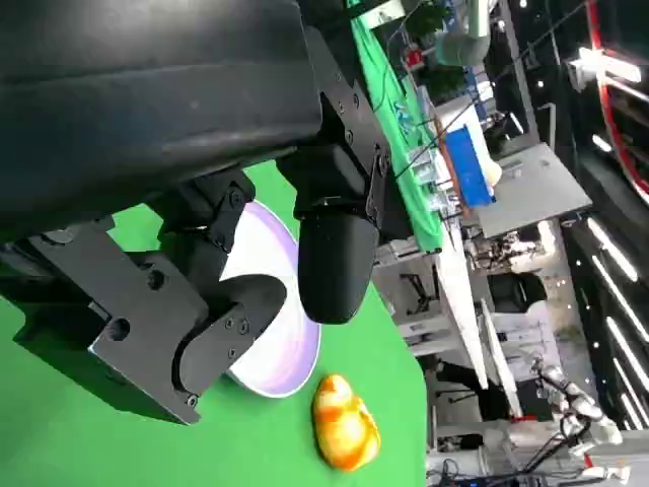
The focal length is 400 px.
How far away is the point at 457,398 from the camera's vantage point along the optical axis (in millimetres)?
3154

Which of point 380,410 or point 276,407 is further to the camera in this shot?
point 380,410

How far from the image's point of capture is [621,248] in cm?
385.0

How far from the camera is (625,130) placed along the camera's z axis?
3.859 metres

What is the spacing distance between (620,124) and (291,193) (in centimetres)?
456.3

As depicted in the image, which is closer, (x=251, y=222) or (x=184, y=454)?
(x=184, y=454)

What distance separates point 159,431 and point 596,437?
2278 mm

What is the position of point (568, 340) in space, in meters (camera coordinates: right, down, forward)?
(2.450, 0.984, 4.069)

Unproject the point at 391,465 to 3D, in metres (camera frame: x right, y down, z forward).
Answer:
(0.089, 0.317, 0.569)

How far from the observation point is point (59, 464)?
0.206 metres

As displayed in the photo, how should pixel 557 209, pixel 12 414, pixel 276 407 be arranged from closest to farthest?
pixel 12 414 → pixel 276 407 → pixel 557 209

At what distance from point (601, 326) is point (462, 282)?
10.958 feet

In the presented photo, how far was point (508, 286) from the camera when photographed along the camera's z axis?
3.432 m

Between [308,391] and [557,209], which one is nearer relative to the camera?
[308,391]

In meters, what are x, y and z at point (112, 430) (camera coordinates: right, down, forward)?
(-0.130, 0.111, 0.235)

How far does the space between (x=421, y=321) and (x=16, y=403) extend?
1282mm

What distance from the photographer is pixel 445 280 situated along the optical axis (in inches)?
49.36

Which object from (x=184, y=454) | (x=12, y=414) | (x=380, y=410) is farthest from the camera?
(x=380, y=410)

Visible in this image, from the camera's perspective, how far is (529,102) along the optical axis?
4262 mm

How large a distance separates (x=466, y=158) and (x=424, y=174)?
157mm

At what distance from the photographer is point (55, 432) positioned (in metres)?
0.208

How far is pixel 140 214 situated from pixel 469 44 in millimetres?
1629

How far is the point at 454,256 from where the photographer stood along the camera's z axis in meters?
1.530
